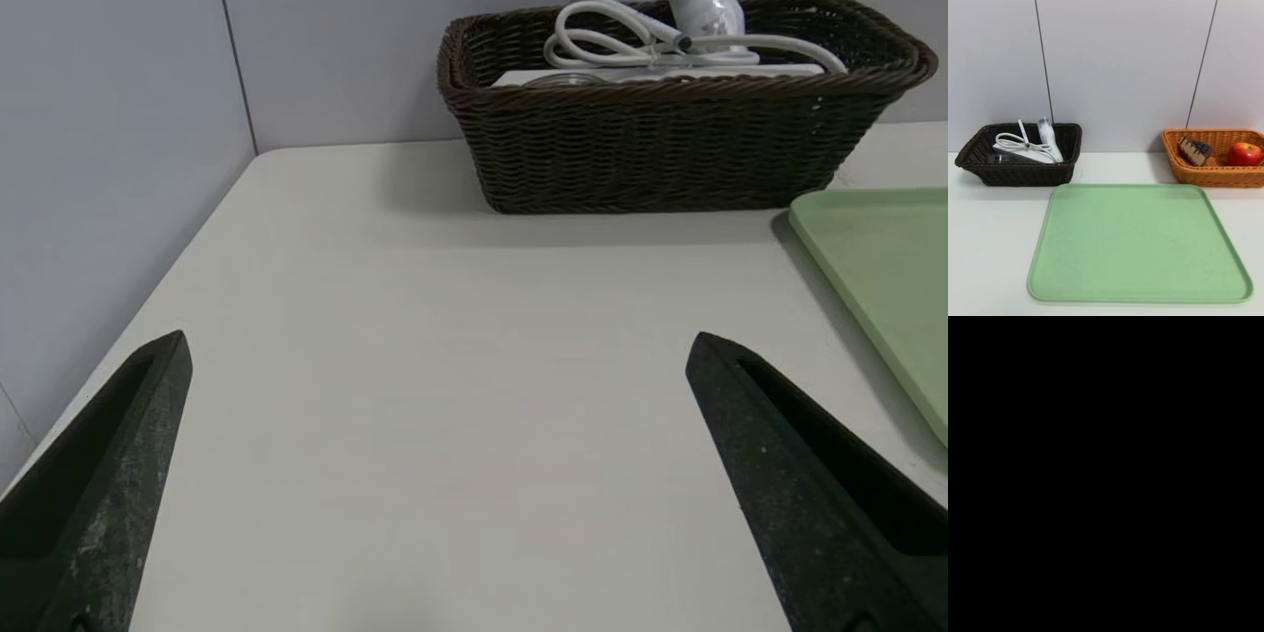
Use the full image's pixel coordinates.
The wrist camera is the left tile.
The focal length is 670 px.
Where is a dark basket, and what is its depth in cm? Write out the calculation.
Location: (681, 145)
Endpoints: (453, 114), (896, 99)
Apparent span = √((896 - 453)² + (114 - 99)²) = 443 px
Real span ≈ 25.8 cm
Depth = focal length × real span / apparent span = 670 × 25.8 / 443 = 39.0 cm
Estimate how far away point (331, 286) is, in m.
0.444
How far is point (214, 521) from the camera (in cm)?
30.0
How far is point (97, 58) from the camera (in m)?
0.409
